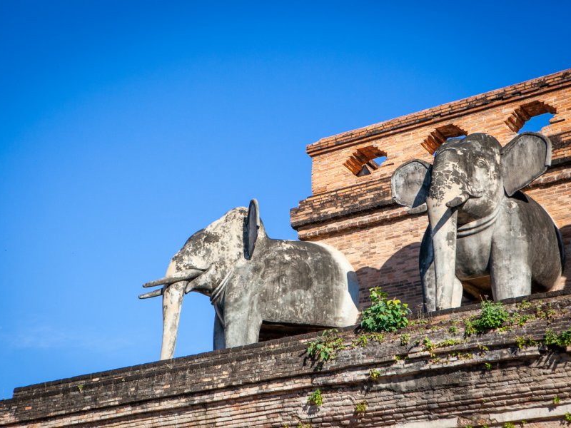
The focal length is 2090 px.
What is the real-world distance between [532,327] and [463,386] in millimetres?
842

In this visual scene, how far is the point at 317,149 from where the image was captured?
3216 cm

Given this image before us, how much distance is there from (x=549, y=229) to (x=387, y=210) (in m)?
5.75

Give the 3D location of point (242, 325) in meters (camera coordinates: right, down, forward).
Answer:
(-0.52, 1.34, 25.08)

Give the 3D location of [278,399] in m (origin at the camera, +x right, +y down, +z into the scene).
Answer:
(-0.07, 1.83, 20.67)

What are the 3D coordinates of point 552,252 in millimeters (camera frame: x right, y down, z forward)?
(3056, 438, 23947)

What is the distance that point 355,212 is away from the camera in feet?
99.2

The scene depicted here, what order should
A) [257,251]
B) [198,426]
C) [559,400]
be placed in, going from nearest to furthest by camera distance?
[559,400] < [198,426] < [257,251]

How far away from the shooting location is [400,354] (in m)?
19.5

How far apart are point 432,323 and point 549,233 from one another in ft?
15.2

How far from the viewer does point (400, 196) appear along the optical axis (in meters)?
24.7

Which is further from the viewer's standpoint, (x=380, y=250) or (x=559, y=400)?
(x=380, y=250)

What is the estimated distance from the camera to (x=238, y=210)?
89.5ft

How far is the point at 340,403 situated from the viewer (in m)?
20.0

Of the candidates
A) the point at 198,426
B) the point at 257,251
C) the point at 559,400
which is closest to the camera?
the point at 559,400

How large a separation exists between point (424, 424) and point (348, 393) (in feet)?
3.98

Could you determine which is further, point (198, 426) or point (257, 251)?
point (257, 251)

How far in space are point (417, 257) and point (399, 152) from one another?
2769mm

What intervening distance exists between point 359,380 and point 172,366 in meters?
3.74

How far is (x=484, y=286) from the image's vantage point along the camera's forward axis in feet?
79.3

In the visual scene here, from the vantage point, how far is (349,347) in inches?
800

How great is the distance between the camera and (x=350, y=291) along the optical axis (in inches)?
1046
